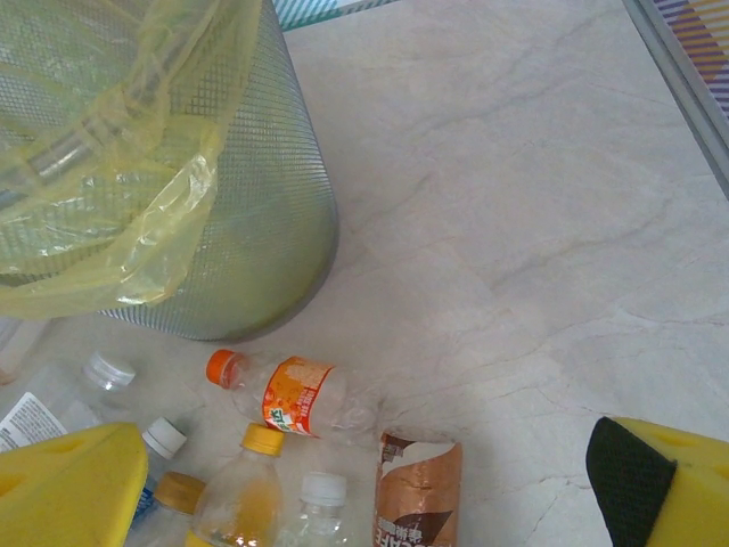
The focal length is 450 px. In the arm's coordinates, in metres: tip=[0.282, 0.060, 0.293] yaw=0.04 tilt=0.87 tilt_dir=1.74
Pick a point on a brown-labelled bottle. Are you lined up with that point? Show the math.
Brown-labelled bottle: at (417, 490)
Spot straight below the gripper: (417, 456)
Offset right in the picture ~ -0.002 m
Offset up in the picture ~ -0.021 m
Picture right, in the arm's axes = (cos(yaw), sin(yaw)) = (cos(0.04), sin(0.04)) = (0.999, 0.040)
Picture up, in the arm's axes = (-sin(yaw), cos(yaw)) = (-0.040, 0.999)
Move = offset right * picture right + offset up * picture up = -0.002 * (0.999, 0.040) + (-0.021) * (-0.040, 0.999) = (-0.001, -0.021) m
Goal = tip + move = (0.282, 0.060) + (-0.001, -0.021) = (0.281, 0.039) m
Distance to move = sqrt((-0.001)**2 + (-0.021)**2) = 0.021 m
Lined up (within 0.02 m)? 0.021 >= 0.02, so no
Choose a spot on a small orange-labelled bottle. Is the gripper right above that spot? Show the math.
Small orange-labelled bottle: at (300, 397)
Spot straight below the gripper: (417, 456)
Offset right in the picture ~ -0.082 m
Offset up in the picture ~ 0.041 m
Picture right, in the arm's axes = (cos(yaw), sin(yaw)) = (cos(0.04), sin(0.04)) = (0.999, 0.040)
Picture up, in the arm's axes = (-sin(yaw), cos(yaw)) = (-0.040, 0.999)
Move = offset right * picture right + offset up * picture up = -0.082 * (0.999, 0.040) + 0.041 * (-0.040, 0.999) = (-0.084, 0.038) m
Goal = tip + move = (0.282, 0.060) + (-0.084, 0.038) = (0.198, 0.098) m
Distance to move = sqrt((-0.084)**2 + 0.038**2) = 0.092 m
Lined up (within 0.02 m)? 0.092 >= 0.02, so no
